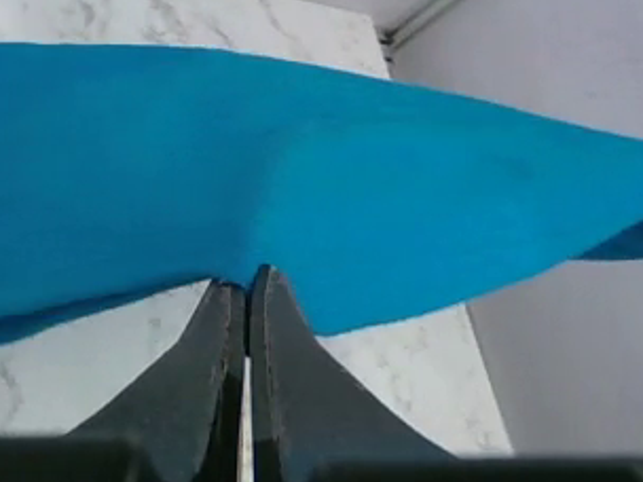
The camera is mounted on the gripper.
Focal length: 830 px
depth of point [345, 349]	0.883m
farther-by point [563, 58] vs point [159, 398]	0.930m
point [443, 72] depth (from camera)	1.154m
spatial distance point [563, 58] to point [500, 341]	0.360m
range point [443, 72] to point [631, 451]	0.533m
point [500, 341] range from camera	1.076m
